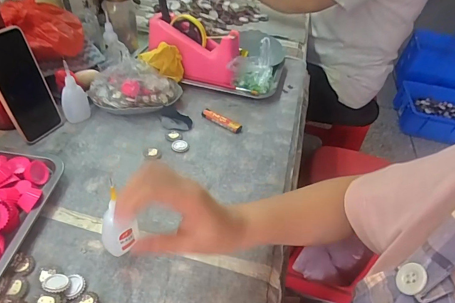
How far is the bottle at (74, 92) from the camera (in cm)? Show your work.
Endpoints: (64, 59), (80, 122)
Actual size ≈ 11.0 cm
Apparent size = √((80 − 64)² + (122 − 59)²) = 65 px
Focal length ≈ 320 px
Depth = focal length × actual size / apparent size = 320 × 11.0 / 65 = 54.2 cm
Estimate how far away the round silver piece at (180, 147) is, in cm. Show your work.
Endpoints: (170, 146), (189, 146)
Actual size ≈ 3.0 cm
Apparent size = 189 − 170 = 19 px
Depth = focal length × actual size / apparent size = 320 × 3.0 / 19 = 50.5 cm
